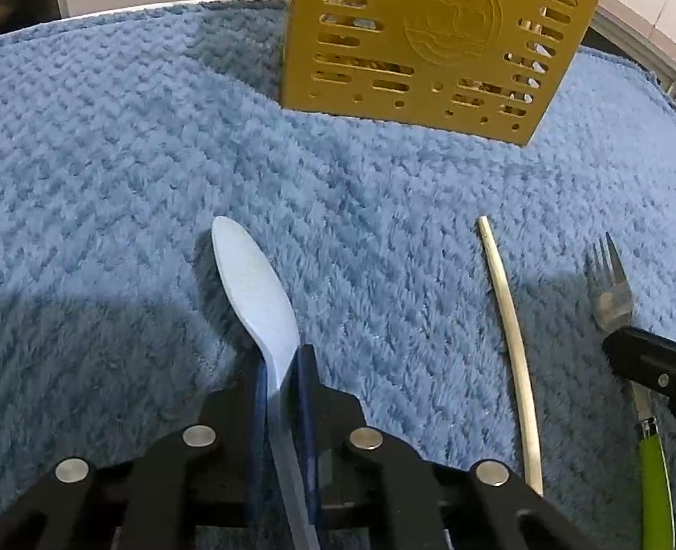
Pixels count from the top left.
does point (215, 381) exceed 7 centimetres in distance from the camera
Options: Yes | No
Yes
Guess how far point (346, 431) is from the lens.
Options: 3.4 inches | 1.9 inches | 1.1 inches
3.4 inches
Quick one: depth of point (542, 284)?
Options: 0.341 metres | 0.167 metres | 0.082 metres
0.167 metres
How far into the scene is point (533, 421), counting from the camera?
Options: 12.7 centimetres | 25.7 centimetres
12.7 centimetres
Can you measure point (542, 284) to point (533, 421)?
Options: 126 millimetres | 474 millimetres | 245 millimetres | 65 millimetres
65 millimetres
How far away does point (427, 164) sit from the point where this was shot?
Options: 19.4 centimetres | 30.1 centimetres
19.4 centimetres
